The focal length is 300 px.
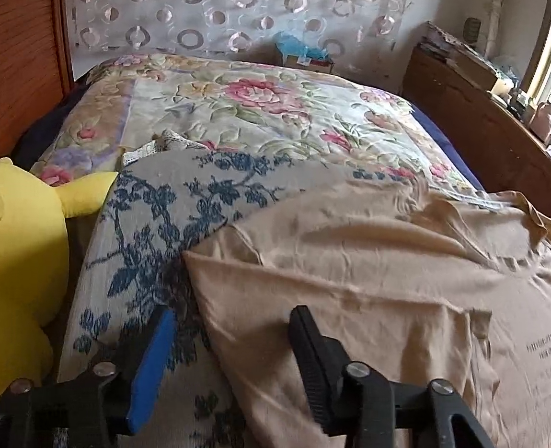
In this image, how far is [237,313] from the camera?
4.67 inches

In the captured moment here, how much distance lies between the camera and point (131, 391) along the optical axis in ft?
0.203

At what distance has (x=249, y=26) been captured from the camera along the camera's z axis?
1.477m

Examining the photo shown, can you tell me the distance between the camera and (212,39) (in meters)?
1.487

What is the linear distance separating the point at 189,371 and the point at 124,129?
2.075 ft

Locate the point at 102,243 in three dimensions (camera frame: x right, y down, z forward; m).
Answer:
(-0.087, 0.009, 0.131)

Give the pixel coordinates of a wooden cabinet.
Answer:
(492, 145)

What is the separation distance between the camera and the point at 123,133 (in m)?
0.574

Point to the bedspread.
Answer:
(152, 226)

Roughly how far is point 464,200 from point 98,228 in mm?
296

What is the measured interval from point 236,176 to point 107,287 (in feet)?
0.340

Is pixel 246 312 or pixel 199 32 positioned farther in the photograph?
pixel 199 32

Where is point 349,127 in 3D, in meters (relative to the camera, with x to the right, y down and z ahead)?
(0.238, -0.299, 0.877)

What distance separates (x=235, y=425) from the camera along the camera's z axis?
0.093 meters

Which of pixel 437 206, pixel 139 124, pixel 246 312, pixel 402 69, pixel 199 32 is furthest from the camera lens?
pixel 402 69

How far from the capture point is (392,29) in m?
1.561

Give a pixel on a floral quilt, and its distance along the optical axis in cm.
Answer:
(248, 101), 84.8 cm

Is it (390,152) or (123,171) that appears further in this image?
(390,152)

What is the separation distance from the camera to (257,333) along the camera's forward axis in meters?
0.115

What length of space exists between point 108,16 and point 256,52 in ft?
3.047

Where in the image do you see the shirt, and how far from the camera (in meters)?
(382, 303), 0.141 meters
